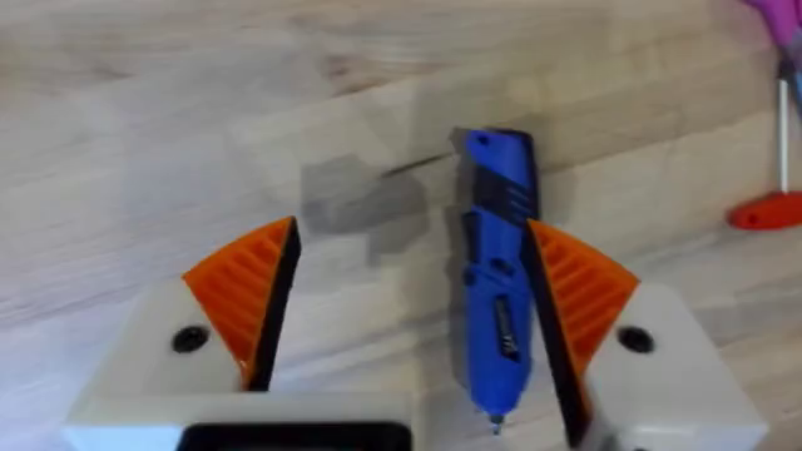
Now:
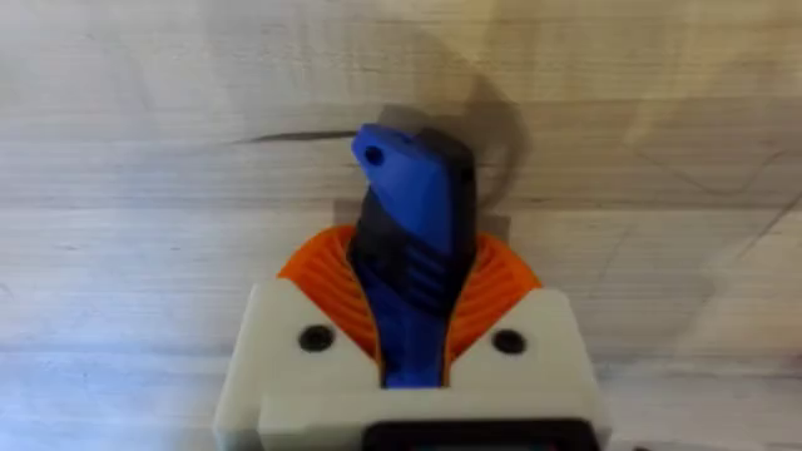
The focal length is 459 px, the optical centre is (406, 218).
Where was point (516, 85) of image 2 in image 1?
[513, 111]
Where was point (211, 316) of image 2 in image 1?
[360, 316]
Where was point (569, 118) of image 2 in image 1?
[545, 120]
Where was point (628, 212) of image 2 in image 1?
[594, 163]
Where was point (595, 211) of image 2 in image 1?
[577, 168]
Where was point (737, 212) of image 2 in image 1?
[651, 146]
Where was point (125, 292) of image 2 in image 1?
[299, 316]
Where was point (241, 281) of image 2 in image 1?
[378, 282]
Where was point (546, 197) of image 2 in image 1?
[548, 168]
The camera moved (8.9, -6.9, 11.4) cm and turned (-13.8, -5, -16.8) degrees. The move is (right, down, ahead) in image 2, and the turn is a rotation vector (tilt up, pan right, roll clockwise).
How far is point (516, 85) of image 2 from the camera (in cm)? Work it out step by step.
Match in image 1: (513, 111)
Lens distortion: small
With the camera's turn undone = (513, 111) rotated by (13.8, 5, 16.8) degrees = (614, 29)
Shift in x = 614 − 516 = 98 px
Pixels from centre = 614 − 406 = 208 px
Depth = (focal length × move right − pixels from centre × move ahead) / shift = (459 × 8.9 − 208 × 11.4) / 98 = (4085.1 − 2371.2) / 98 = 1713.9 / 98 = 17.5 cm
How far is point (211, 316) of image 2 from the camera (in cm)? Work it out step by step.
Match in image 1: (360, 316)
Lens distortion: small
With the camera's turn undone = (360, 316) rotated by (13.8, 5, 16.8) degrees = (391, 194)
Shift in x = 391 − 211 = 180 px
Pixels from centre = 391 − 406 = -15 px
Depth = (focal length × move right − pixels from centre × move ahead) / shift = (459 × 8.9 − (-15) × 11.4) / 180 = (4085.1 − (-171)) / 180 = 4256.1 / 180 = 23.6 cm
